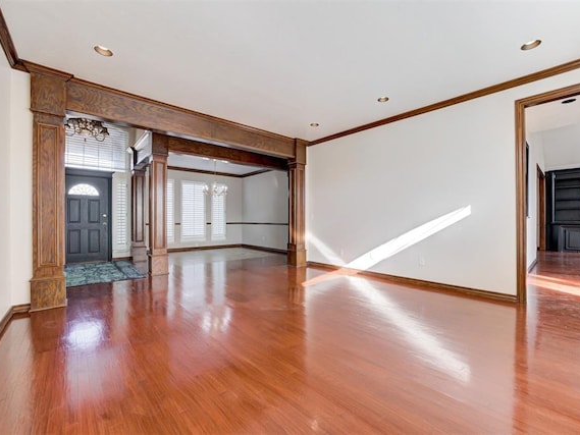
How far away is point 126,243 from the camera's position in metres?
7.44

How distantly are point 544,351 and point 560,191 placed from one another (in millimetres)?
8802

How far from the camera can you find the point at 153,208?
5.26m

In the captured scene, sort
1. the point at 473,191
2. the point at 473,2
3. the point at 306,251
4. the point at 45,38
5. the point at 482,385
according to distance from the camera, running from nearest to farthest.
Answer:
the point at 482,385, the point at 473,2, the point at 45,38, the point at 473,191, the point at 306,251

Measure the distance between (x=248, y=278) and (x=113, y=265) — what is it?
11.6 ft

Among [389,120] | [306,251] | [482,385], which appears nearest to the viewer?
[482,385]

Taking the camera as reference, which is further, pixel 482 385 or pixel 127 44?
pixel 127 44

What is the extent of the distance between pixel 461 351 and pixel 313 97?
3.41 metres

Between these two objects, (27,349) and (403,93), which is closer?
(27,349)

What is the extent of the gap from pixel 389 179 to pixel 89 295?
4821 millimetres

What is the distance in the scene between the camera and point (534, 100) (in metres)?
3.21

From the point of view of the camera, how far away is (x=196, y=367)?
2.00 m

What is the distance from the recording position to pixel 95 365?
6.70 ft

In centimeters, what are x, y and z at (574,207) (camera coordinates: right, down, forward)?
(830, -29, 783)

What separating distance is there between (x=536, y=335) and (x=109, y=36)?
15.5 feet

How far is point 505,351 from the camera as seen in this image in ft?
6.95

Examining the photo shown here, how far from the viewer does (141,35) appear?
103 inches

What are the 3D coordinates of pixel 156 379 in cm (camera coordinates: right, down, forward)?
(-87, 106, 185)

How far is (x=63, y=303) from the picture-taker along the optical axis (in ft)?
11.2

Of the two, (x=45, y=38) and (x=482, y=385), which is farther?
(x=45, y=38)

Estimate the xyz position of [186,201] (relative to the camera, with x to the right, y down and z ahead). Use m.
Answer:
(-3.38, -0.53, 9.25)

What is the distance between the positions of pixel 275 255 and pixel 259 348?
5810 mm

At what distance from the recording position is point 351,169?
17.6 ft
